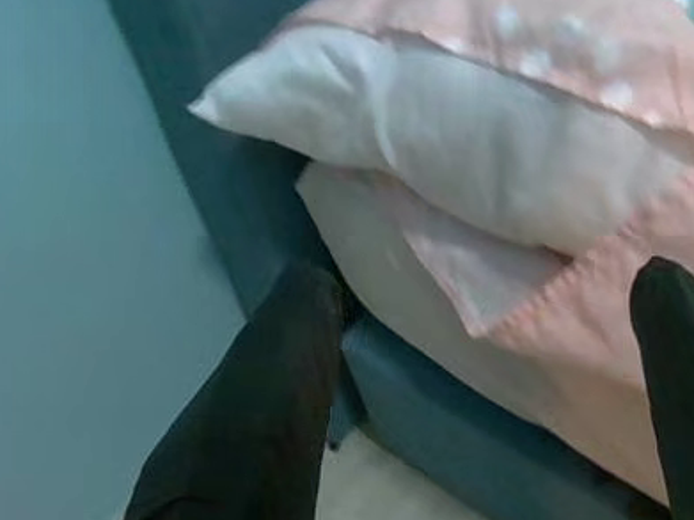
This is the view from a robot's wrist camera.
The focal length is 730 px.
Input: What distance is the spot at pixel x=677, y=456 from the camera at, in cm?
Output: 8.2 centimetres
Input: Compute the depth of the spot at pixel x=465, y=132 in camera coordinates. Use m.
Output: 0.346 metres
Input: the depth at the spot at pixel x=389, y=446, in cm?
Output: 81.8 centimetres
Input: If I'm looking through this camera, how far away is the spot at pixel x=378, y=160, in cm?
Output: 39.5 centimetres
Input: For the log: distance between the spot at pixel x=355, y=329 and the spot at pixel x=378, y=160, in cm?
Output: 27.9 centimetres
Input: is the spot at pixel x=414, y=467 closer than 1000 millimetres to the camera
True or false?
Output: True
